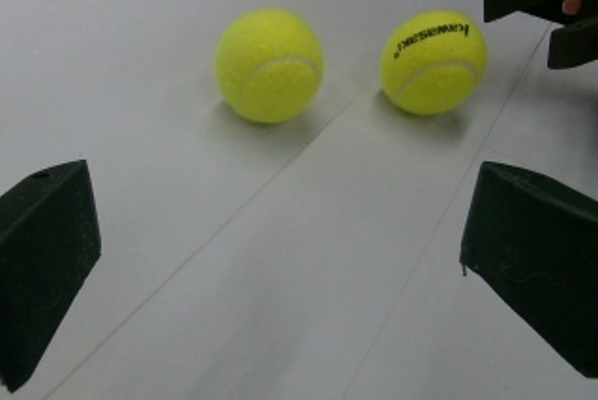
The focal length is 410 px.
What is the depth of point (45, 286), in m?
0.074
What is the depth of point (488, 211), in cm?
8.6
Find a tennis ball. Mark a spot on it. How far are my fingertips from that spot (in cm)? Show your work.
Where the fingertips would meet: at (272, 196), depth ≈ 10.8 cm
Tennis ball: at (270, 57), depth ≈ 22.1 cm
Forward = object depth − fingertip depth = 22.1 − 10.8 = 11.3 cm
Right of the fingertips ≈ 0.4 cm
Down from the fingertips ≈ -8.1 cm
Total distance = √(forward² + right² + down²) = √(11.3² + 0.4² + (-8.1)²) = 13.9 cm
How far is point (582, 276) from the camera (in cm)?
6.8
